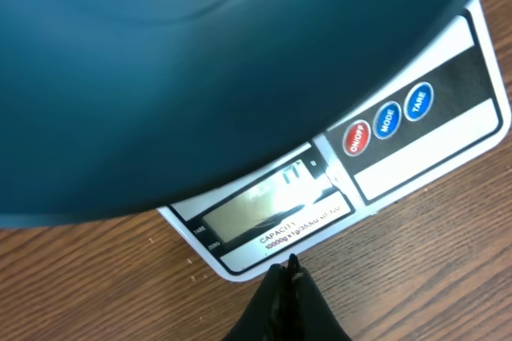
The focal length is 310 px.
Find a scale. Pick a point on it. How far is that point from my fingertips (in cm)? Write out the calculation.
Where the fingertips would meet: pixel (289, 280), depth ≈ 9.5 cm
Scale: pixel (433, 119), depth ≈ 12.8 cm
Ahead = object depth − fingertip depth = 12.8 − 9.5 = 3.3 cm
Right of the fingertips ≈ 6.0 cm
Down from the fingertips ≈ -5.5 cm
Distance = √(ahead² + right² + down²) = √(3.3² + 6.0² + (-5.5)²) = 8.8 cm
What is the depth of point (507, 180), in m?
0.15
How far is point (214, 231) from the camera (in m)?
0.14
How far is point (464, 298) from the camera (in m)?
0.18
